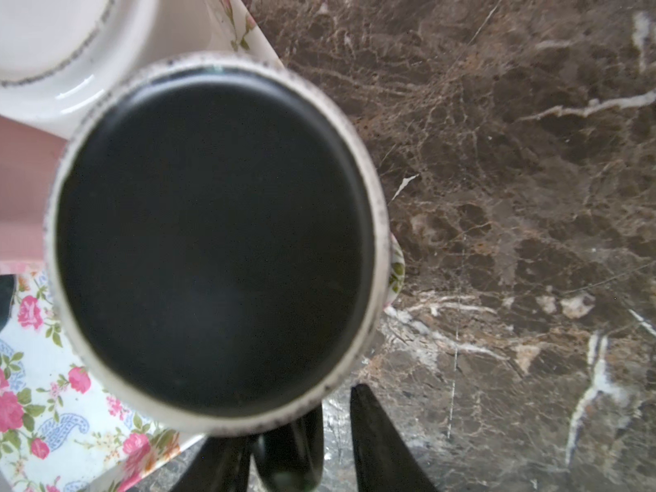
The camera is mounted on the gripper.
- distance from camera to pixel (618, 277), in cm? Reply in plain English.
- From the viewpoint of this photo, pixel (618, 277) is 16.0 centimeters away.
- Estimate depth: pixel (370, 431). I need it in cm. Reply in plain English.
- The distance from the camera to pixel (370, 431) is 7.3 centimeters.
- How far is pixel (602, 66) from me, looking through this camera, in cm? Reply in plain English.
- In camera coordinates, pixel (602, 66) has a depth of 15.4 centimeters.
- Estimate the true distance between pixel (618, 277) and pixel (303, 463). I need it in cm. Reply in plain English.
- From pixel (618, 277) to pixel (303, 463) it is 18.4 centimeters.
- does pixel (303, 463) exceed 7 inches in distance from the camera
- no
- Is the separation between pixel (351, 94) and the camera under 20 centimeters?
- yes
